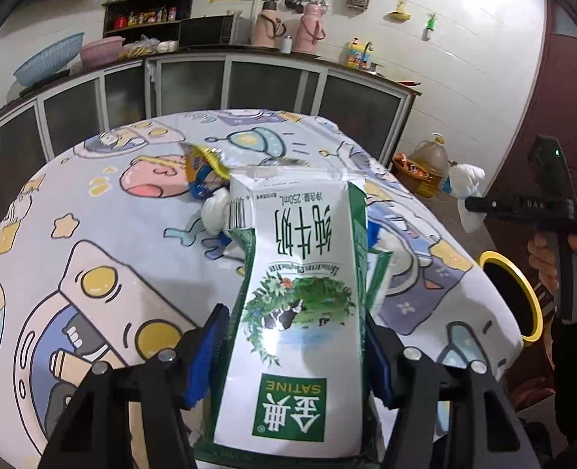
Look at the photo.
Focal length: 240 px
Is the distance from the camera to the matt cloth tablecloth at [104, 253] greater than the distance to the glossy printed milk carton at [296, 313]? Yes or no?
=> yes
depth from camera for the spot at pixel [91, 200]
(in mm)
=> I'd estimate 280 mm.
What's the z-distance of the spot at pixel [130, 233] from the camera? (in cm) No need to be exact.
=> That's 26 cm.
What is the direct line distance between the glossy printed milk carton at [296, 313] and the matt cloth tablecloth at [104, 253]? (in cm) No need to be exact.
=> The distance is about 26 cm.
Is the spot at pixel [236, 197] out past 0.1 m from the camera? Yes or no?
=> yes
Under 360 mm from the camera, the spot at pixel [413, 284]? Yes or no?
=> yes
